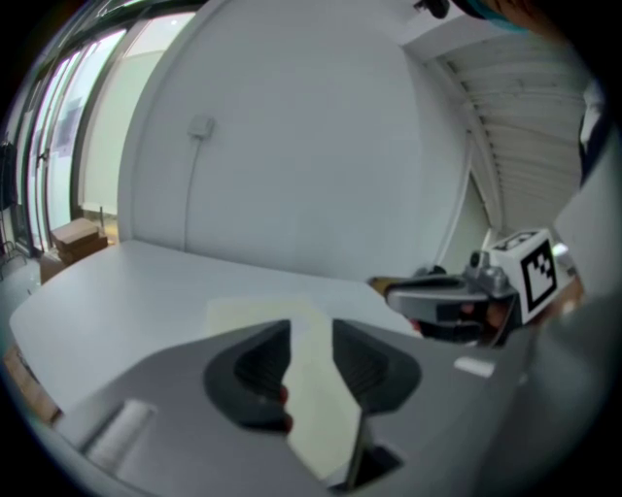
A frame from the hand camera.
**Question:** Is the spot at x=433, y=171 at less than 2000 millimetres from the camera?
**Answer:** yes

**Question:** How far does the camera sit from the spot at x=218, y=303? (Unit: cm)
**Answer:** 26.4 centimetres

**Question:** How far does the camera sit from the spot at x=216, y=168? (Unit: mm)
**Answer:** 475 millimetres

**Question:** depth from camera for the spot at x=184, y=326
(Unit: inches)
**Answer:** 9.3 inches

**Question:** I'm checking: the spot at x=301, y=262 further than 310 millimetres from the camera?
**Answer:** yes

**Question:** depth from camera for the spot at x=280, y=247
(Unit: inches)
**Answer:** 26.7 inches

